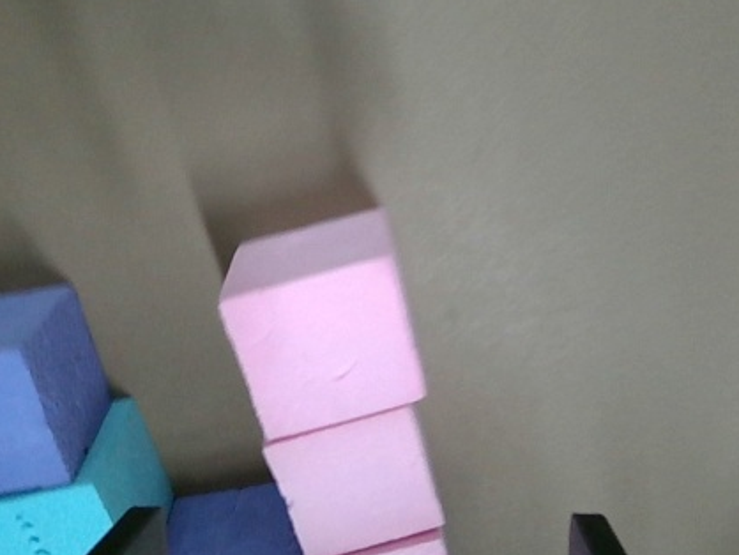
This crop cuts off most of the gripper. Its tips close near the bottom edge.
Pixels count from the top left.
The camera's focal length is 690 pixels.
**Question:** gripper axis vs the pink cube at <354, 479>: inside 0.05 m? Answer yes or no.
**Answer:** yes

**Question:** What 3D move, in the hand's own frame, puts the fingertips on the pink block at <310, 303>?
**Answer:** It's 0.02 m left, 0.05 m up and 0.08 m forward in the gripper's frame.

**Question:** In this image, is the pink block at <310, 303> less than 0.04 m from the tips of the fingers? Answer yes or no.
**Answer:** no

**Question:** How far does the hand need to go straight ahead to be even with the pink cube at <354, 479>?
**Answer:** The pink cube at <354, 479>: 0.10 m.

